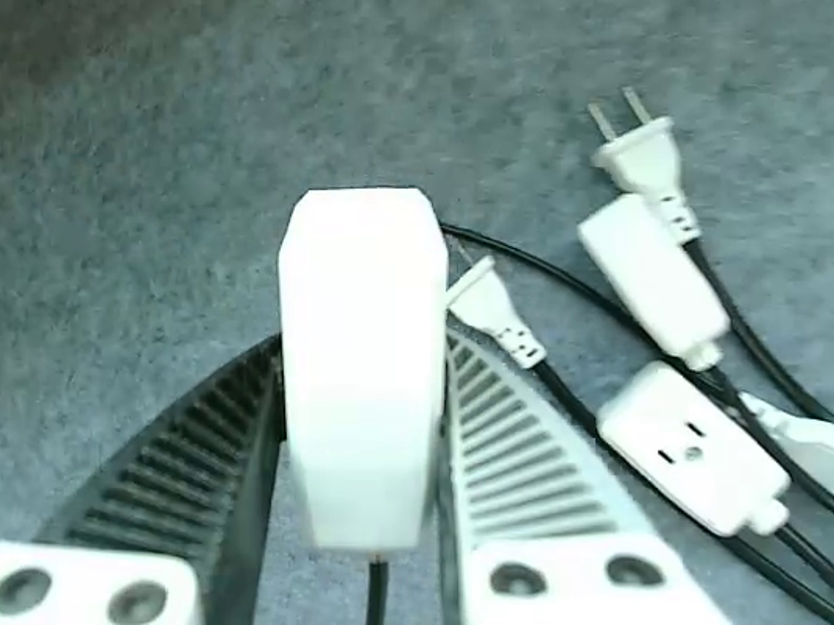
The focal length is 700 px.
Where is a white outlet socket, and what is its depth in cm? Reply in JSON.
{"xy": [360, 282], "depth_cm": 10.7}
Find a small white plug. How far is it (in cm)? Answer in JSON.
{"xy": [493, 307], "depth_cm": 23.6}
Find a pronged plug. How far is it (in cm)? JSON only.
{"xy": [635, 147], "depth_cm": 21.7}
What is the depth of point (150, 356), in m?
0.29
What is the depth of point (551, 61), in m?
0.24
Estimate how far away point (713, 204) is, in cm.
22.4
